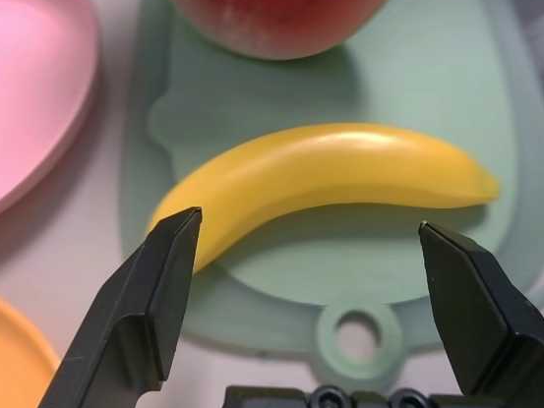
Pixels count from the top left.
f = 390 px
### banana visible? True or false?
True

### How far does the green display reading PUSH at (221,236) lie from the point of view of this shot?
No green display reading PUSH in view

